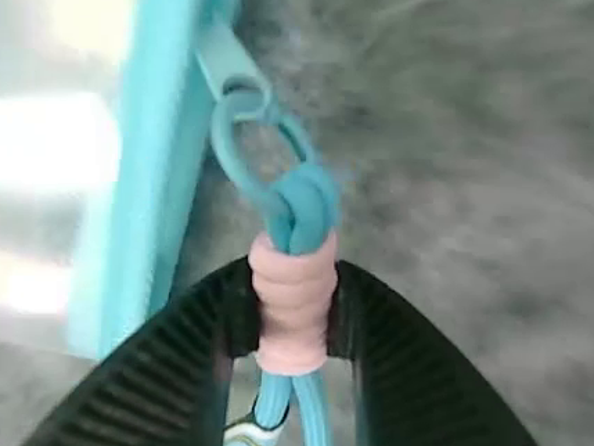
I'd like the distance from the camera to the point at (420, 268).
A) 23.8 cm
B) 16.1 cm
B) 16.1 cm
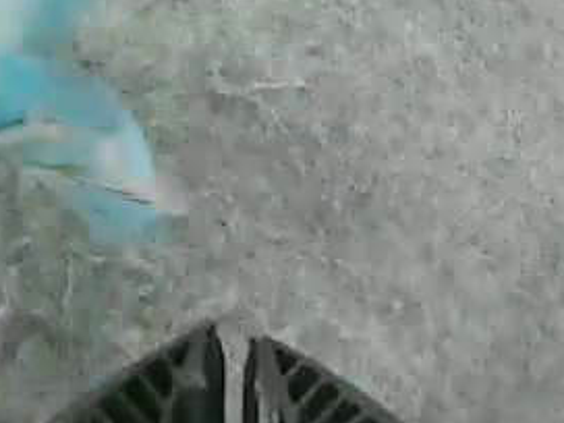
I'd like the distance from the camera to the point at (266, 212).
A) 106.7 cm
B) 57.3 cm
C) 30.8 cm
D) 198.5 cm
C) 30.8 cm
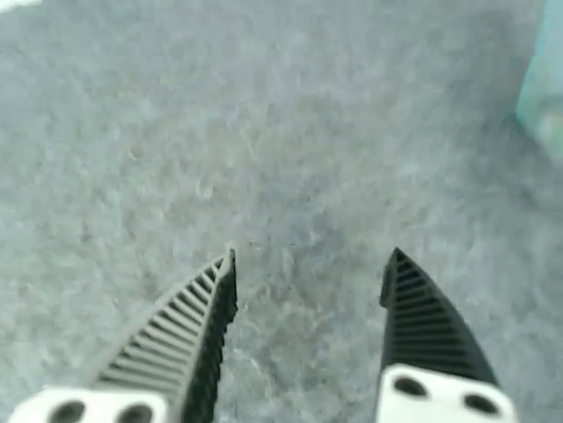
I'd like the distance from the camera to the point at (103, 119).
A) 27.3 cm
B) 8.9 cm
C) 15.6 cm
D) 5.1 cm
A) 27.3 cm
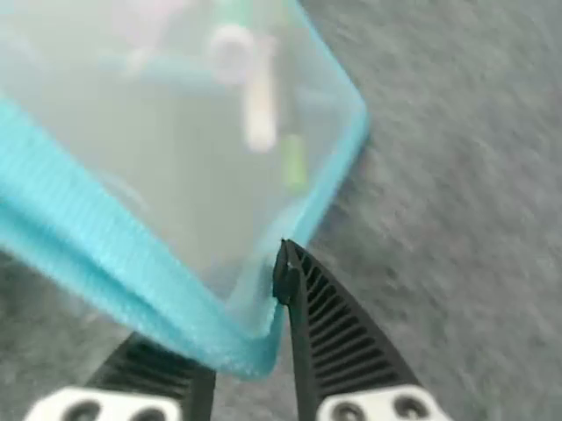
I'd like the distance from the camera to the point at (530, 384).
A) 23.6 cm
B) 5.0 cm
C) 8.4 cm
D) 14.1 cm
A) 23.6 cm
